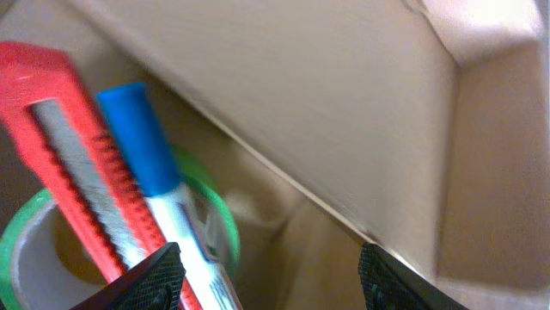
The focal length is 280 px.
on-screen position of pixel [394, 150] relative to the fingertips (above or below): above
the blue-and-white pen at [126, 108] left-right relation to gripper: left
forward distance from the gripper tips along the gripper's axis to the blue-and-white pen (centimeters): 1.9
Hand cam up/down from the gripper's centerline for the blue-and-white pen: up
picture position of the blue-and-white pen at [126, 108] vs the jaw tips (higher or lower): higher
